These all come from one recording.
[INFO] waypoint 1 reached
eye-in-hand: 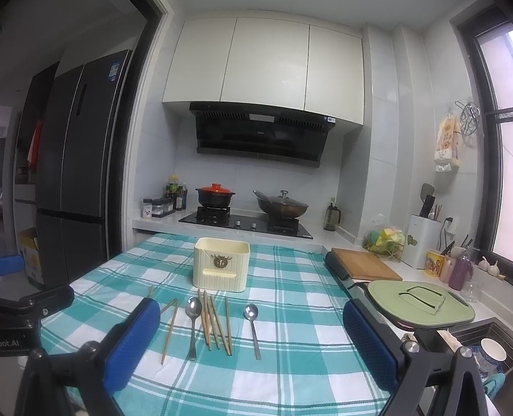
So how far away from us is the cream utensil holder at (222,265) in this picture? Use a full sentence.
The z-distance from the camera to the cream utensil holder at (222,265) is 0.593 m.
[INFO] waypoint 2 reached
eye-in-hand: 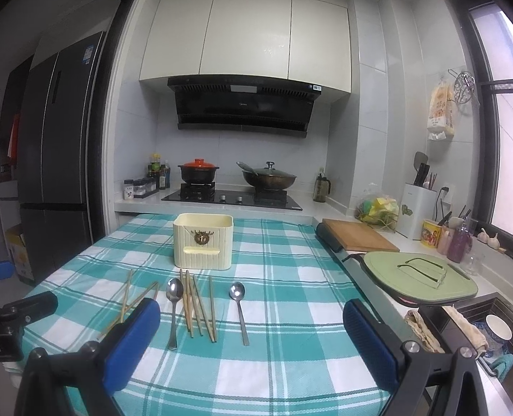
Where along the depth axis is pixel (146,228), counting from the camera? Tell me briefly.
The scene depth at pixel (146,228) is 0.823 m.
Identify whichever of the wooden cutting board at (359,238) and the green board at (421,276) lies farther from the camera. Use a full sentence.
In terms of distance to the camera, between the wooden cutting board at (359,238) and the green board at (421,276) the larger belongs to the wooden cutting board.
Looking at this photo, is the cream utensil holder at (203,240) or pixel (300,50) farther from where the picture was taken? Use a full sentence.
Of the pair the cream utensil holder at (203,240) and pixel (300,50), the one farther out is pixel (300,50).
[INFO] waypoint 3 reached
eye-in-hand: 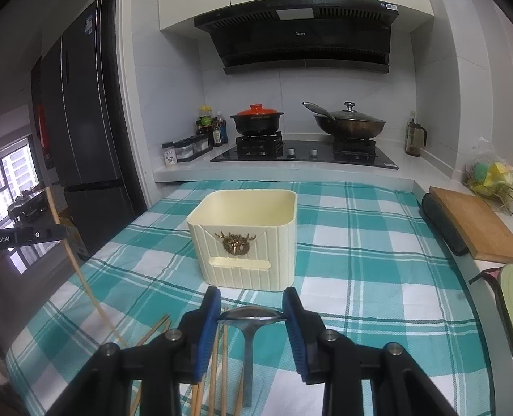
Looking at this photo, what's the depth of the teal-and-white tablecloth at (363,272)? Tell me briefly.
The teal-and-white tablecloth at (363,272) sits 0.345 m from the camera.
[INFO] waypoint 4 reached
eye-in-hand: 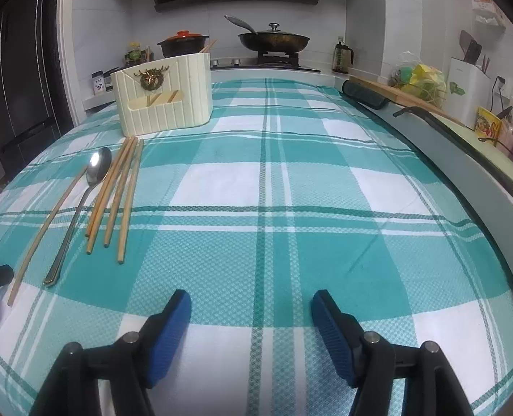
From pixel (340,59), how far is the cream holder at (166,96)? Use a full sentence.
distance from pixel (340,59) to the cream holder at (166,96) is roughly 1.081 m
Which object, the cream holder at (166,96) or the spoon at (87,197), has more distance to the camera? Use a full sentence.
Between the cream holder at (166,96) and the spoon at (87,197), the more distant from the lens is the cream holder.
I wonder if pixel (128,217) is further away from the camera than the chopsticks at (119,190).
no
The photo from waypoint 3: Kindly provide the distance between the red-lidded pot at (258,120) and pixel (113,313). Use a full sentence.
In the real scene, the red-lidded pot at (258,120) and pixel (113,313) are separated by 0.864 m, point to point.
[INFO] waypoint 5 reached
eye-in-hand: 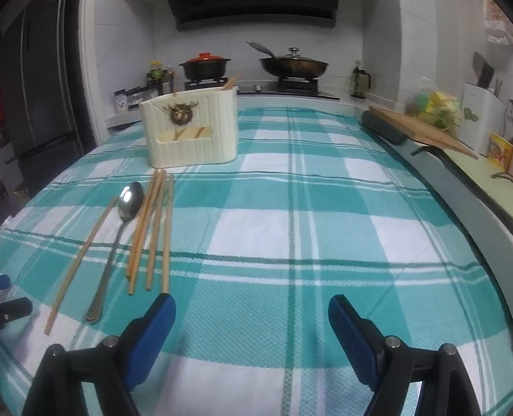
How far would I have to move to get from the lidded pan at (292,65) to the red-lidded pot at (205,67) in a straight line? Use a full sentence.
The segment joining the lidded pan at (292,65) and the red-lidded pot at (205,67) has a length of 0.381 m.
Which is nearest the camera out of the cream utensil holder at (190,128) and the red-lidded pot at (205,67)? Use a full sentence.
Looking at the cream utensil holder at (190,128) and the red-lidded pot at (205,67), the camera sits closer to the cream utensil holder.
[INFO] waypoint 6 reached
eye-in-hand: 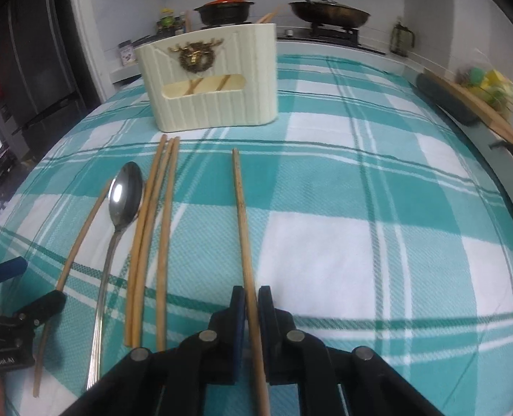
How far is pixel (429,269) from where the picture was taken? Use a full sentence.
The estimated depth of pixel (429,269) from the camera is 0.120 m.
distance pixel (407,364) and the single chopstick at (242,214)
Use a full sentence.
The straight-line distance between pixel (407,364) and the single chopstick at (242,214) is 0.150 m.
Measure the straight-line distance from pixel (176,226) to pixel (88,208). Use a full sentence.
The direct distance between pixel (176,226) and pixel (88,208) works out to 0.116 m.
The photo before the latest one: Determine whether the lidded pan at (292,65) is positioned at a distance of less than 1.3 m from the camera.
yes
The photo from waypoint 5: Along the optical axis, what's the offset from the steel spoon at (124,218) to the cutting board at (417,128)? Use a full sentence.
The additional distance from the camera to the cutting board at (417,128), beyond the steel spoon at (124,218), is 0.140 m.
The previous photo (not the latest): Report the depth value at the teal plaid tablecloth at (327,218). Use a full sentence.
The camera is separated from the teal plaid tablecloth at (327,218) by 0.238 m.
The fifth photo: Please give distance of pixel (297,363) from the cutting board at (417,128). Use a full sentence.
The distance from pixel (297,363) to the cutting board at (417,128) is 0.511 m.
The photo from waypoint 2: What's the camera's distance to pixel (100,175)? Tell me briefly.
In camera coordinates, pixel (100,175) has a depth of 0.889 m.
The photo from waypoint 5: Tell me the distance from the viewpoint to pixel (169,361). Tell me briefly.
Pixel (169,361) lies at roughly 0.113 m from the camera.
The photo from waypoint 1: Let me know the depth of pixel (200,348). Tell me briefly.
Pixel (200,348) appears at a camera distance of 0.356 m.
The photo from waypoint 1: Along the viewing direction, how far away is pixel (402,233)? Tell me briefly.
The range from the camera to pixel (402,233) is 0.901 m.
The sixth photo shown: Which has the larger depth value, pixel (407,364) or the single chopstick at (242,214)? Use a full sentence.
Out of pixel (407,364) and the single chopstick at (242,214), the one further from the camera is the single chopstick at (242,214).
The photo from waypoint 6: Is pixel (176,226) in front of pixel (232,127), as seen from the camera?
yes
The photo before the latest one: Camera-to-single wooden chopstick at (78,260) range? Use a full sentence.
The camera's distance to the single wooden chopstick at (78,260) comes out to 0.186 m.
